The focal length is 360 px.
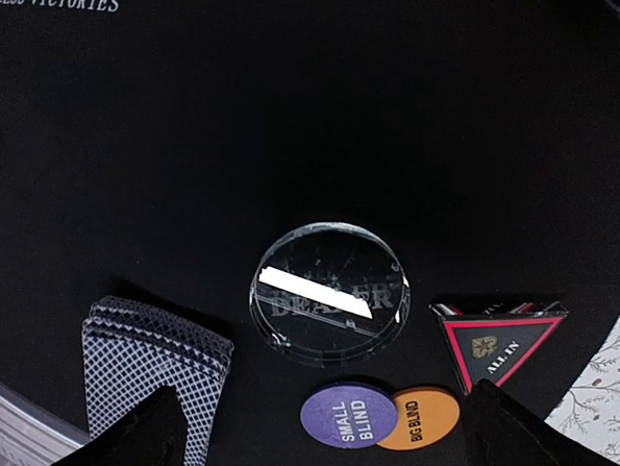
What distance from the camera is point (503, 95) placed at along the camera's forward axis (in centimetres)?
10.7

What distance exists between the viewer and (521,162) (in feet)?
0.38

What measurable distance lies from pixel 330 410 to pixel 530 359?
103 millimetres

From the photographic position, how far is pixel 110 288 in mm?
138

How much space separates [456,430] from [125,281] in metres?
0.18

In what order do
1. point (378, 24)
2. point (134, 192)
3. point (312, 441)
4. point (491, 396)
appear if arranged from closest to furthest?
1. point (491, 396)
2. point (378, 24)
3. point (134, 192)
4. point (312, 441)

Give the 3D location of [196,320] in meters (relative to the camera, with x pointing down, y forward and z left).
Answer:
(0.037, 0.141, 0.048)

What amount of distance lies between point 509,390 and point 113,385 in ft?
0.63

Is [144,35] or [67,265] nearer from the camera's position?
[144,35]

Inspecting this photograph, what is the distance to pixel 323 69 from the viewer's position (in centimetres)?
10.8

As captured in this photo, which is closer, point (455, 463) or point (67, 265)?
point (67, 265)

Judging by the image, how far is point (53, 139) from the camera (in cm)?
11.6

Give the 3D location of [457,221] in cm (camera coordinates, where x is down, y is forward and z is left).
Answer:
(-0.4, 12.4, -5.5)

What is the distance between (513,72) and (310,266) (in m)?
0.10

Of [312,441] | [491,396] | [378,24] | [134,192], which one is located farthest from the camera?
[312,441]

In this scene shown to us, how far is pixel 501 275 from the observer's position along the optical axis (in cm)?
13.1

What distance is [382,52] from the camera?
0.10 m

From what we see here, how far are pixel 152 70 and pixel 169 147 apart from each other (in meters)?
0.03

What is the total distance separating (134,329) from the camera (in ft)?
0.41

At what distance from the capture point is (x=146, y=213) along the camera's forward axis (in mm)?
126

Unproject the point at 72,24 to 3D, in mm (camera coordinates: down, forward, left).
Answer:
(-81, 101, 94)

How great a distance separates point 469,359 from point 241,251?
0.342 ft

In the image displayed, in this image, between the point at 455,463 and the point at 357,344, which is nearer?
the point at 357,344
